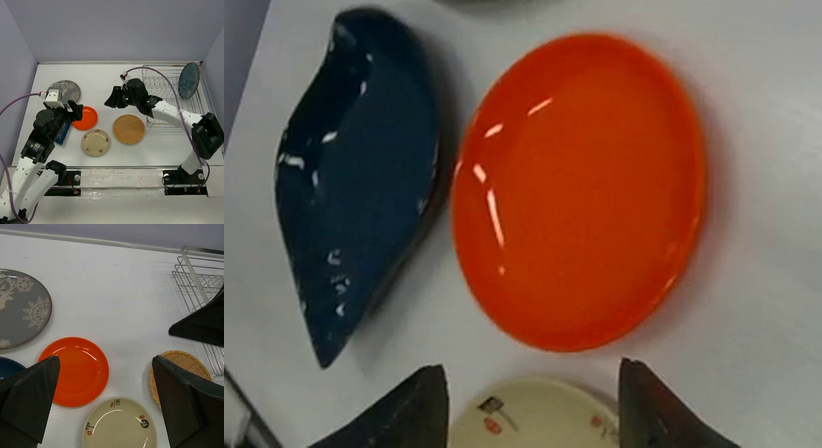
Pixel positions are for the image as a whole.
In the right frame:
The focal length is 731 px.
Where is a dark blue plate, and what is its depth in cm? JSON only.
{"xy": [357, 169], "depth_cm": 45.3}
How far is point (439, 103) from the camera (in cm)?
43.2
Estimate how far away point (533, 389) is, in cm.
36.3
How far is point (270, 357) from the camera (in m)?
0.53
